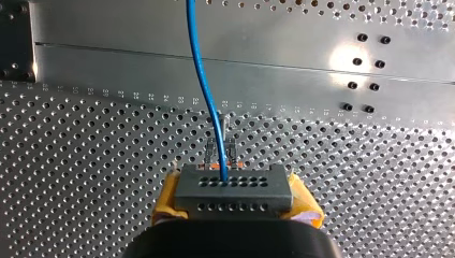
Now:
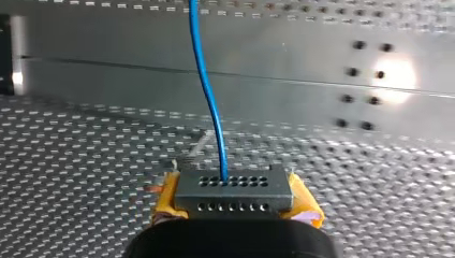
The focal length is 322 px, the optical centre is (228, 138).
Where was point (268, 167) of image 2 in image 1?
[281, 148]
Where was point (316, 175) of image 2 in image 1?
[323, 154]
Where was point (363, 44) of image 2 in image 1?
[365, 37]
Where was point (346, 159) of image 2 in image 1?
[349, 139]
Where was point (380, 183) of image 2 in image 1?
[377, 158]
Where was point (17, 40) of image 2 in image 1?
[38, 28]
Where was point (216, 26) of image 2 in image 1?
[236, 18]
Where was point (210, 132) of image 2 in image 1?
[229, 117]
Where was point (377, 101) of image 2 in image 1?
[378, 87]
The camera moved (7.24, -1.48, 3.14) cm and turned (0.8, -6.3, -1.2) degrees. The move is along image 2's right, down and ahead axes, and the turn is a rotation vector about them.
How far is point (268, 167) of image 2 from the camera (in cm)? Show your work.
Match in image 1: (281, 148)
Lens distortion: small
Corrected for the turn = (281, 148) rotated by (-0.8, 6.3, 1.2) degrees = (318, 154)
Disparity in x = 318 - 268 = 50 px
Pixels from centre = 318 - 228 = 90 px
Depth = (focal length * move right - pixels from centre * move ahead) / disparity = (322 * 7.24 - 90 * 3.14) / 50 = (2331.28 - 282.6) / 50 = 2048.68 / 50 = 41.0 cm
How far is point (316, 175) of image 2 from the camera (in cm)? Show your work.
Match in image 1: (323, 154)
Lens distortion: small
Corrected for the turn = (323, 154) rotated by (-0.8, 6.3, 1.2) degrees = (363, 162)
Disparity in x = 363 - 316 = 47 px
Pixels from centre = 363 - 228 = 135 px
Depth = (focal length * move right - pixels from centre * move ahead) / disparity = (322 * 7.24 - 135 * 3.14) / 47 = (2331.28 - 423.9) / 47 = 1907.38 / 47 = 40.6 cm
